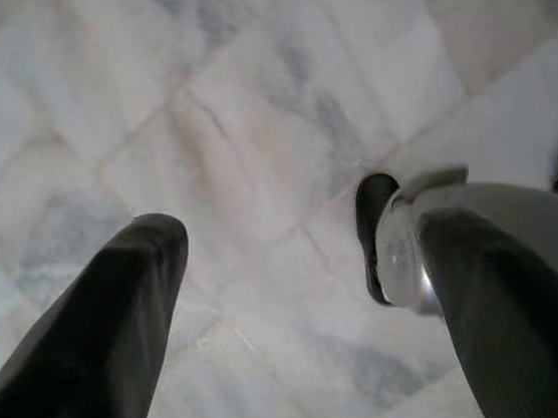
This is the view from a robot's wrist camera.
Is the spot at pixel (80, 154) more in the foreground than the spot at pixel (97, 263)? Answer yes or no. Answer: No.
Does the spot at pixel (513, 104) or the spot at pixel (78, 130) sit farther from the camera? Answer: The spot at pixel (78, 130) is deeper.
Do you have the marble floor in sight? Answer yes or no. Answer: Yes.
